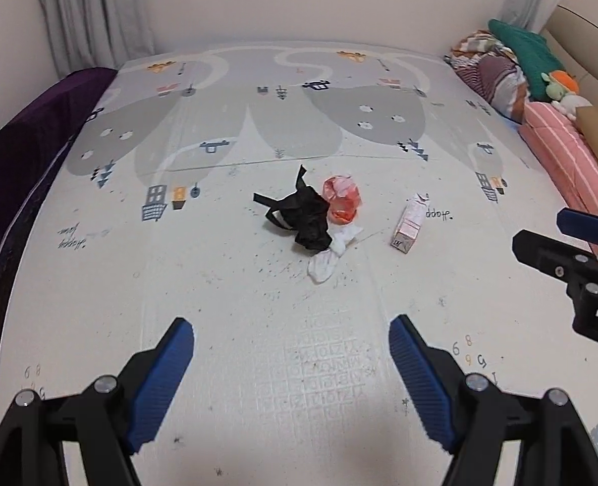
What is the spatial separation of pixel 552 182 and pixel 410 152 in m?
0.56

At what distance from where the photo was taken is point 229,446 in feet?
1.21

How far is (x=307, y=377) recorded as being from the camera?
1.432ft

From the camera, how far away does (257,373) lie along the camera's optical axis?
1.429 feet

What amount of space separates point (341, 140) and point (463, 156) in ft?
1.17

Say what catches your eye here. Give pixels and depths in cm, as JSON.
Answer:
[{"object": "pink carton", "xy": [410, 224], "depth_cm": 54.9}, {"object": "patterned play mat", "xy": [238, 318], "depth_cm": 48.3}, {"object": "orange-red wrapper", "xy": [342, 199], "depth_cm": 56.5}, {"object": "white crumpled tissue", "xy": [329, 257], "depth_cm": 54.1}, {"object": "crumpled black plastic bag", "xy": [307, 217], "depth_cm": 53.4}]

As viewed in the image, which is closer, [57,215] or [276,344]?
[276,344]

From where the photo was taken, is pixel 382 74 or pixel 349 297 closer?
pixel 349 297

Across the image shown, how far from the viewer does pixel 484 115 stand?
0.95 m

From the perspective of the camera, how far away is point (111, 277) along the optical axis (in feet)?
1.63

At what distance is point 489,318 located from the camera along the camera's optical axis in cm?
50.4

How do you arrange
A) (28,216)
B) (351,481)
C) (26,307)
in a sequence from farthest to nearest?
(28,216) > (26,307) > (351,481)

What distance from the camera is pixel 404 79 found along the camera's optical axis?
1014 mm

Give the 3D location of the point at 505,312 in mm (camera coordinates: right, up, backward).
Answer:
(416, -140, -512)

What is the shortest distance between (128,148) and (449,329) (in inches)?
33.31

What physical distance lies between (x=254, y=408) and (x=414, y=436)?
25.1 cm

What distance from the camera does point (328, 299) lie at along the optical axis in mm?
510

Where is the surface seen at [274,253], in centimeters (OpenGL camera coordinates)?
(-4.3, -1.9, -55.4)
